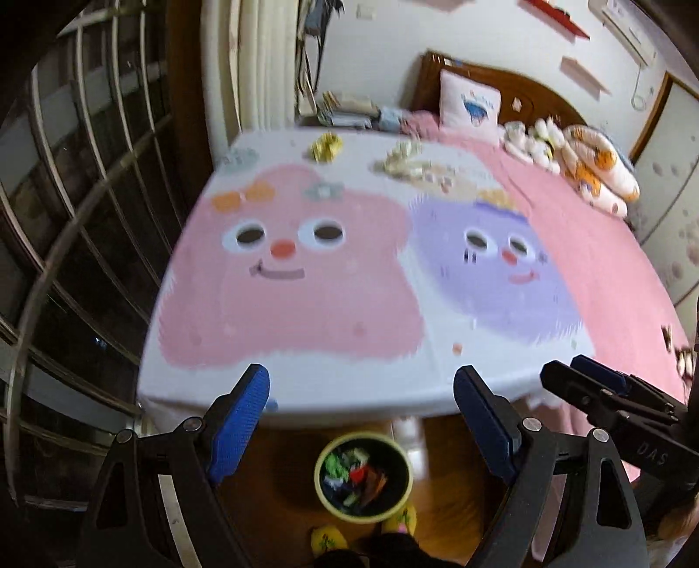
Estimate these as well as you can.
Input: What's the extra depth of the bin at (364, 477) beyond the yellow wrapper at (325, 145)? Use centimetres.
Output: Approximately 14.5 centimetres.
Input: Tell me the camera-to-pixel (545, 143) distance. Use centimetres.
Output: Approximately 123.3 centimetres.
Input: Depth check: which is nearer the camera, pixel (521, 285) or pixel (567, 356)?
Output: Pixel (567, 356).
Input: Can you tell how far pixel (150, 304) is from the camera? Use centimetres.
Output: Approximately 58.7 centimetres.
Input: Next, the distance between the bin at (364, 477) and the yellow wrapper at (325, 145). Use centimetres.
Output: Approximately 85.0 centimetres.
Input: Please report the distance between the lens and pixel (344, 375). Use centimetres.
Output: Approximately 27.6 centimetres.
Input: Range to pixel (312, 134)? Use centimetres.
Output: Approximately 60.8 centimetres.
